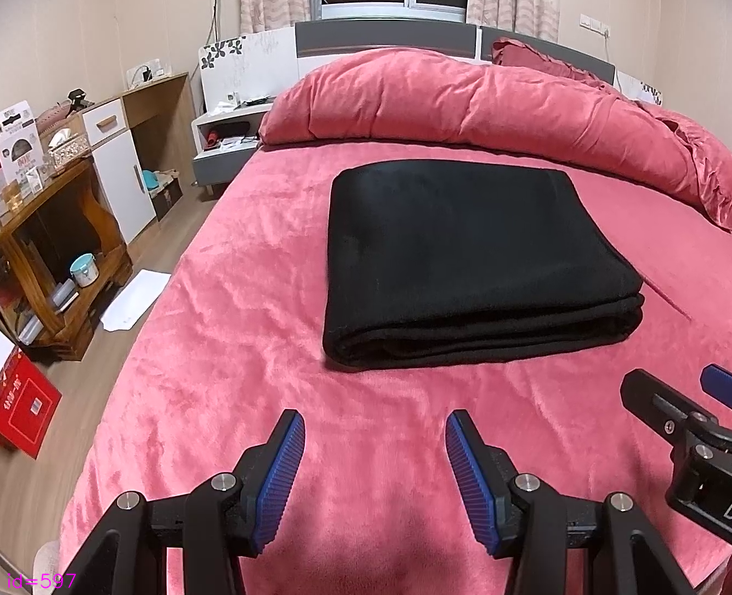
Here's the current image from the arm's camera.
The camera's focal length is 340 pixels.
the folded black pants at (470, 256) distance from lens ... 26.0 centimetres
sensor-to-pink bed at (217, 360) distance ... 27.1 centimetres
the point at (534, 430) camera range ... 21.6 centimetres
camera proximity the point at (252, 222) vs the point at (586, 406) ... The point at (586, 406)
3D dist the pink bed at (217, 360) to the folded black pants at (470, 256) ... 23.0 centimetres
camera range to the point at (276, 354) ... 27.5 centimetres
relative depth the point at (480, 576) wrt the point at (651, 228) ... -30.0 centimetres
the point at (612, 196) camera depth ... 52.6 centimetres
